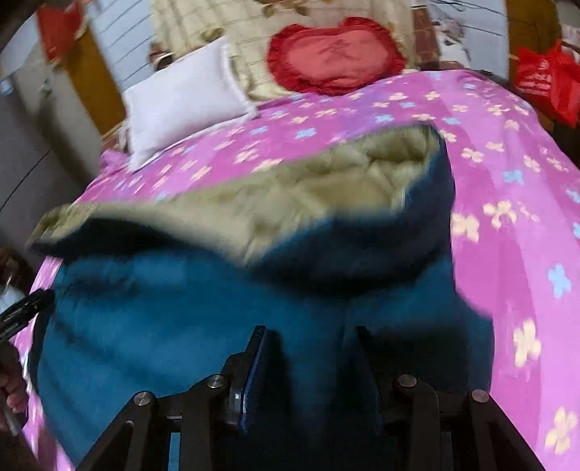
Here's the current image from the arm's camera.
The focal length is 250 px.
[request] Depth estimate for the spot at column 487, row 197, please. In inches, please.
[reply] ~9.3 inches
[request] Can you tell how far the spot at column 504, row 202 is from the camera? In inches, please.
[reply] ~8.8 inches
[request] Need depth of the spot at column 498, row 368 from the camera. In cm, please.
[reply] ~12.1 centimeters
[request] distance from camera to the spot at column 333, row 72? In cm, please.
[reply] ~67.1 centimeters
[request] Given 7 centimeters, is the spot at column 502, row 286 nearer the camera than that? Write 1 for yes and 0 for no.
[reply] 0
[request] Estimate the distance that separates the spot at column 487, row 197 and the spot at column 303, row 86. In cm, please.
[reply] ~69.9 centimeters
